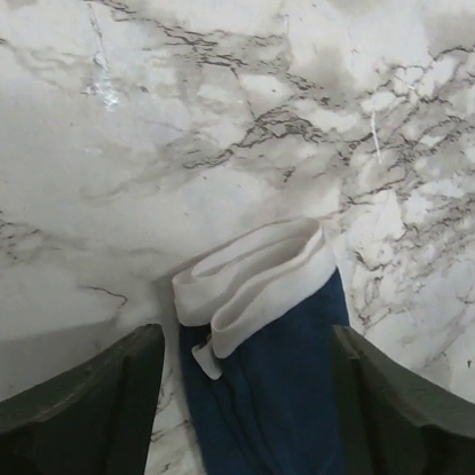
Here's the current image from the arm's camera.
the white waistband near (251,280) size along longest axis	7 cm.
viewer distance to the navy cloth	19 cm.
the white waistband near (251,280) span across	3 cm.
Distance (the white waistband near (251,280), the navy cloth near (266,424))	6 cm.
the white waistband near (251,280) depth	17 cm.
